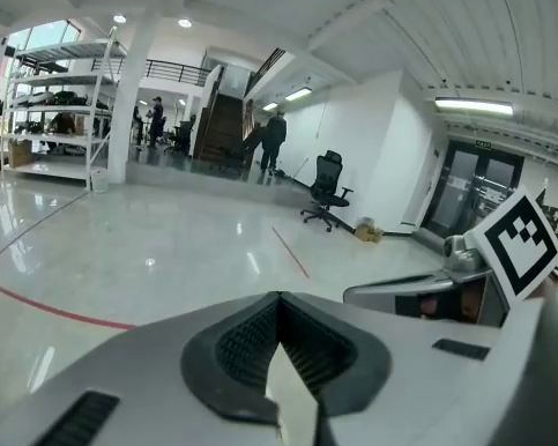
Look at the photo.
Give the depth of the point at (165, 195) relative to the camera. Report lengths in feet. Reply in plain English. From the look of it, the point at (165, 195) is 6.7 ft from the camera.
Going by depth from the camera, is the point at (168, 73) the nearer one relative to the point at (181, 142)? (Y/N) N
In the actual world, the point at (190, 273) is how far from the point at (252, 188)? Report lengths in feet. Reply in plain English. A straight line from the point at (190, 273) to the point at (252, 188) would be 6.5 ft long.
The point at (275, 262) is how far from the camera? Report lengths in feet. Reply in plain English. Seen from the camera, the point at (275, 262) lies at a depth of 4.7 ft.
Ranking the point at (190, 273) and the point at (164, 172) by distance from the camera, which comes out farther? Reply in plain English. Out of the point at (190, 273) and the point at (164, 172), the one further from the camera is the point at (164, 172).
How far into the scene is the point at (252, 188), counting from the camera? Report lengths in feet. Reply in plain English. Seen from the camera, the point at (252, 188) lies at a depth of 9.2 ft.
